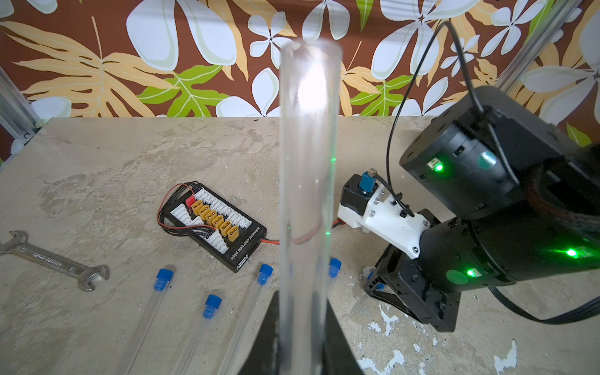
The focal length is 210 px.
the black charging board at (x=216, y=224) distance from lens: 29.0 centimetres.
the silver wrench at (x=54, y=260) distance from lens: 25.3 centimetres.
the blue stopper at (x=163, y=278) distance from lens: 24.8 centimetres.
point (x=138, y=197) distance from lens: 33.0 centimetres.
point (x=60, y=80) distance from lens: 39.7 centimetres.
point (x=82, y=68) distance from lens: 39.3 centimetres.
